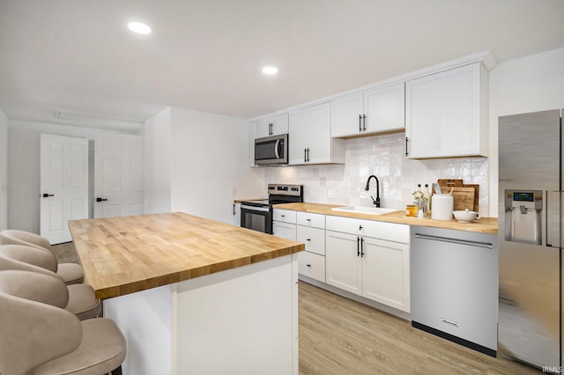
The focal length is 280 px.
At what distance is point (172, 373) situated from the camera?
1.05 metres

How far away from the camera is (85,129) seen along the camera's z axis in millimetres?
5848

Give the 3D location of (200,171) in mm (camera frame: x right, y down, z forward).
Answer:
(-1260, -252, 4285)

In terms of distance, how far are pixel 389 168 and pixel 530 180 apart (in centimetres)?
144

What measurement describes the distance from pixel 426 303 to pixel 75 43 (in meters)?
3.49

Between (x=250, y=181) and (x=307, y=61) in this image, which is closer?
(x=307, y=61)

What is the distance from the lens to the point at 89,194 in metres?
5.96

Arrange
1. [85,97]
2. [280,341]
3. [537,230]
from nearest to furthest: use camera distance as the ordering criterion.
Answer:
[280,341], [537,230], [85,97]

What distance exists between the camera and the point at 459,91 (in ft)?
7.85

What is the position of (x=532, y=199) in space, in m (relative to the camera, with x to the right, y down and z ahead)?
(1.63, 0.08, 1.80)

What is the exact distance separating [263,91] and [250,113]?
1.18 meters

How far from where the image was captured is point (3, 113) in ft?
14.5

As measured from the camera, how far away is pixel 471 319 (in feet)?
6.85

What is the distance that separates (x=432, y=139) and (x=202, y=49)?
2.16 metres

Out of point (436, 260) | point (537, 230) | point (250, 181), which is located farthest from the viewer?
point (250, 181)

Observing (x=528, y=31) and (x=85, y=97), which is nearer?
(x=528, y=31)

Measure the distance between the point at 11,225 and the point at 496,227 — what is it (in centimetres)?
737

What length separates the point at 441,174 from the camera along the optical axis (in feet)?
9.10

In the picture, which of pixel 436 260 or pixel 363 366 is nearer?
pixel 363 366

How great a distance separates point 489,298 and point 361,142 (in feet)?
6.80

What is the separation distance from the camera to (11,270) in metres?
1.13

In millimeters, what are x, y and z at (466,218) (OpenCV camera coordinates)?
(1478, 251, 2221)

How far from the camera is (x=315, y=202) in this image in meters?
4.07
